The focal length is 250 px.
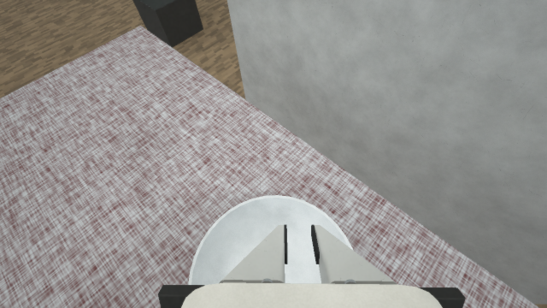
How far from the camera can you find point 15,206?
32.9 cm

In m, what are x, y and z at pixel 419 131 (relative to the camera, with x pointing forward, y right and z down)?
(0.515, 0.301, -0.047)

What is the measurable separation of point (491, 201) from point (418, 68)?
12.46 inches

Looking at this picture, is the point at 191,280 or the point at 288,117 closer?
the point at 191,280

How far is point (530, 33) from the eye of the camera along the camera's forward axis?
1.005ft

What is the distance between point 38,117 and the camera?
0.409 meters

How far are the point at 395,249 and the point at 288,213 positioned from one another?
128 mm

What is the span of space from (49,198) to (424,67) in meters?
0.598

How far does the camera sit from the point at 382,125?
57.5 cm

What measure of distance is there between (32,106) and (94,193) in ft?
0.766

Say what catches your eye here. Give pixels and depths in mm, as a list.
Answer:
- bowl [253,229]: 292 mm

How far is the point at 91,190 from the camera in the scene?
1.105ft

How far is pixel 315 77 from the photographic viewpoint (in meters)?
0.626

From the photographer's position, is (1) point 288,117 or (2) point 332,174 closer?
(2) point 332,174

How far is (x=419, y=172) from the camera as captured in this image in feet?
1.938

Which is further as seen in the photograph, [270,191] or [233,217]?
[270,191]

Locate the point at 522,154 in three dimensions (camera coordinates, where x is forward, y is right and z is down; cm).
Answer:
(40.4, 40.3, 0.1)

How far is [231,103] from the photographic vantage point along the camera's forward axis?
1.344 feet
